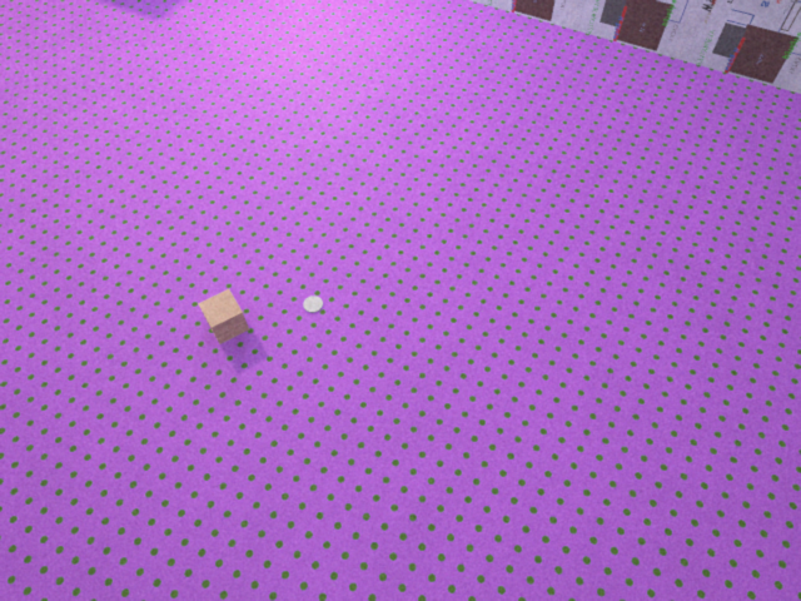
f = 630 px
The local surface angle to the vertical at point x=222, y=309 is 90 deg.
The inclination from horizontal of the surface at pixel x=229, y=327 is 89 deg.
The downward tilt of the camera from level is 56 deg.
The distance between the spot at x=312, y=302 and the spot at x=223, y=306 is 11.1 centimetres.
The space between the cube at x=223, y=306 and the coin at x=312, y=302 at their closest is 7.2 centimetres.
